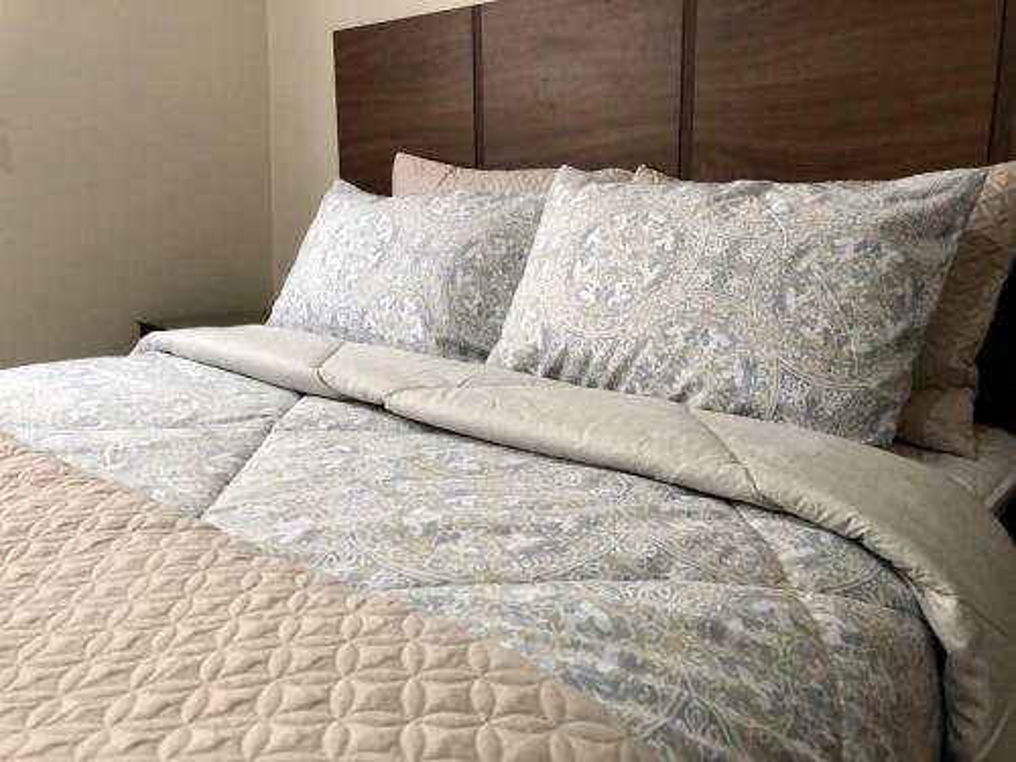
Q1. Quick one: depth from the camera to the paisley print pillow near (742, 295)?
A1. I'd estimate 213.4 cm.

